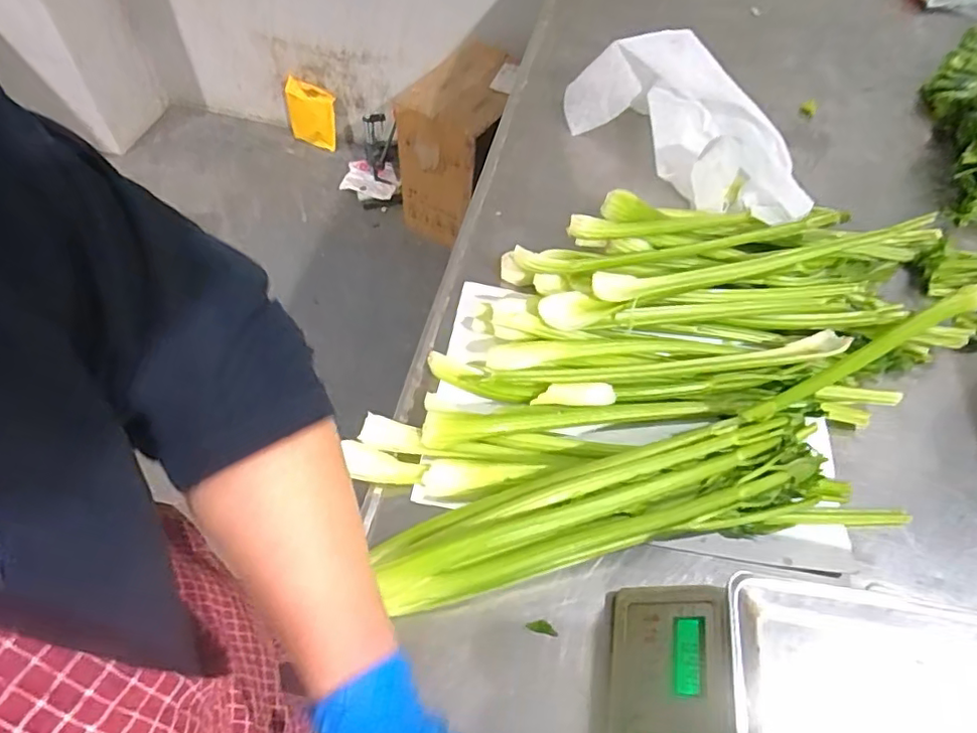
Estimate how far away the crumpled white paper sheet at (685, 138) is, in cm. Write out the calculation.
Edges: (613, 42), (773, 224)
Physical size ≈ 33.9 cm
Apparent size = √((773 - 613)² + (224 - 42)²) = 242 px
Focal length ≈ 600 px
Depth = focal length × physical size / apparent size = 600 × 33.9 / 242 = 84.0 cm
